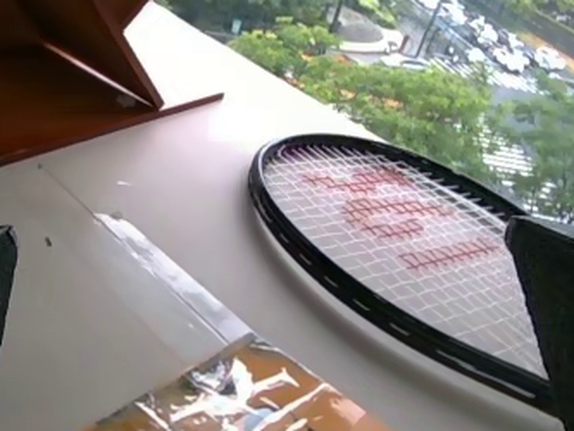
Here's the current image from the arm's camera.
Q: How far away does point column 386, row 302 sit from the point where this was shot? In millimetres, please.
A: 426
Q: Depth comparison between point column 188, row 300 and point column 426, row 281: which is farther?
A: point column 426, row 281
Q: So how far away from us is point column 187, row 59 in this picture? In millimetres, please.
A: 742
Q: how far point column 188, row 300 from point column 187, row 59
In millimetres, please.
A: 407
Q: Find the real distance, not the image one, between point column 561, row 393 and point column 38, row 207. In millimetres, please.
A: 397
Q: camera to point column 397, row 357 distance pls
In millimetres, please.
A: 416
